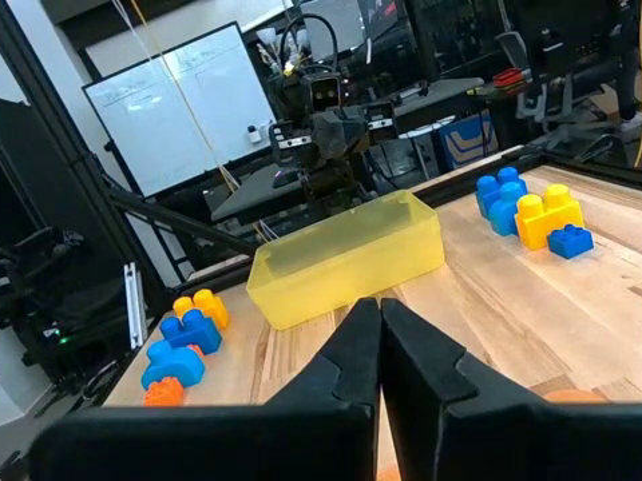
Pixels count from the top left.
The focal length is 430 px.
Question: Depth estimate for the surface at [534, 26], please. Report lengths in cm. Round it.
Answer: Its depth is about 218cm.

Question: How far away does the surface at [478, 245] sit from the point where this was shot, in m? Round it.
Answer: I'd say 0.56m.

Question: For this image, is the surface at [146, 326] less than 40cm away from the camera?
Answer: no

